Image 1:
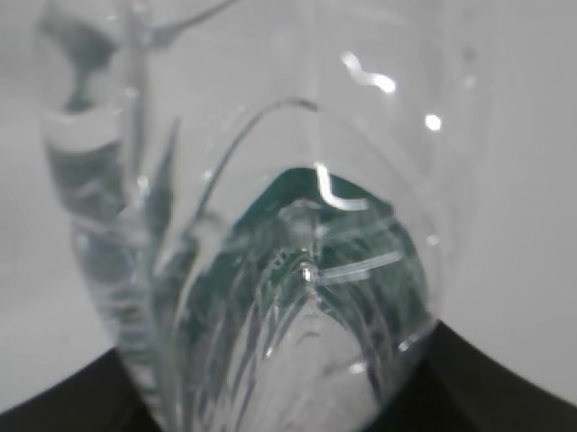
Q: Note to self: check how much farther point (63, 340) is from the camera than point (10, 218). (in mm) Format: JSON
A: {"answer_mm": 45}
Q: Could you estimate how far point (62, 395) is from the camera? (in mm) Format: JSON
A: {"answer_mm": 67}
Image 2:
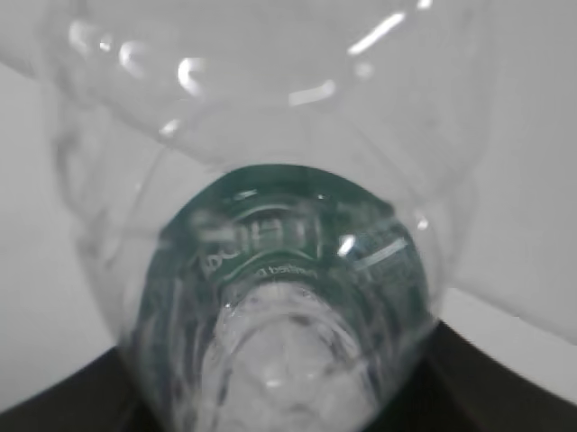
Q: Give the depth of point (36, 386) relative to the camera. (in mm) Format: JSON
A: {"answer_mm": 245}
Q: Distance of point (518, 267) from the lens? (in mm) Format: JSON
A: {"answer_mm": 462}
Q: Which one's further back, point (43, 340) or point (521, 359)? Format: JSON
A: {"answer": "point (521, 359)"}
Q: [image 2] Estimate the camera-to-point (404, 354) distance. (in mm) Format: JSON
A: {"answer_mm": 90}
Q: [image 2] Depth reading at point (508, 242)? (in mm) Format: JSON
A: {"answer_mm": 453}
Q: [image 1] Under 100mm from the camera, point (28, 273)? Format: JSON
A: {"answer": false}
